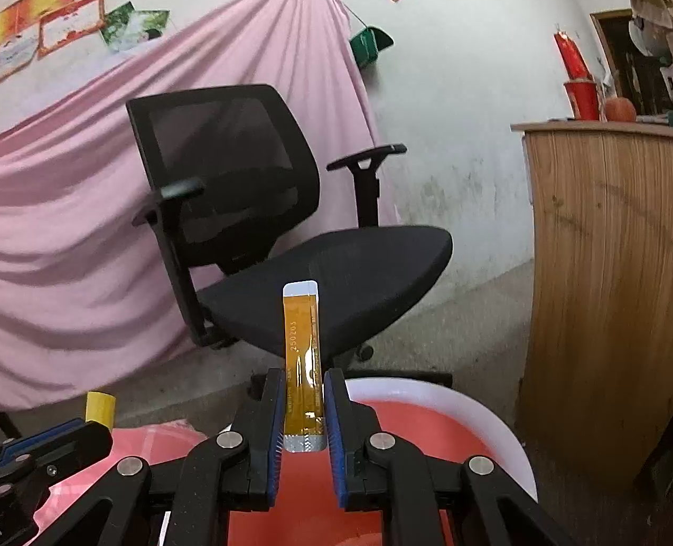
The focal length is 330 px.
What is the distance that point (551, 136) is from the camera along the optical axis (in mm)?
418

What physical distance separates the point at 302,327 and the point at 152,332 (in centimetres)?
93.2

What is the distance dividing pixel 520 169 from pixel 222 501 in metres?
1.80

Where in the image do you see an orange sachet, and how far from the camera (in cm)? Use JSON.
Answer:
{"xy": [301, 358], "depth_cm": 12.3}

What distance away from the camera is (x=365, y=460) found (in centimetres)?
7.2

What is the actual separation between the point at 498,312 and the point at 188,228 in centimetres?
118.5

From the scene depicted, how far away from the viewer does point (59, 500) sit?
15.4 cm

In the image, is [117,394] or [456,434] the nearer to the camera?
[456,434]

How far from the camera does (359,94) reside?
961 millimetres

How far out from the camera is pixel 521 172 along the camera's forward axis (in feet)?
4.72

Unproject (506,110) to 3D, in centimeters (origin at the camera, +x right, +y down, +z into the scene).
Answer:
(87.5, -82.2, 132.7)

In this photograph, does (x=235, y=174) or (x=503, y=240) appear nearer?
(x=235, y=174)

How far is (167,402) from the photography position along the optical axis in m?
1.01

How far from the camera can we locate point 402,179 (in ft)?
3.87

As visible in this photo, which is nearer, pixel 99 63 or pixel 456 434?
pixel 456 434

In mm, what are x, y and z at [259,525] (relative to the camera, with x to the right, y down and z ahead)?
(-70, 253, 246)

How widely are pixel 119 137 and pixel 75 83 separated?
0.31 meters

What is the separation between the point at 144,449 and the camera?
248 millimetres
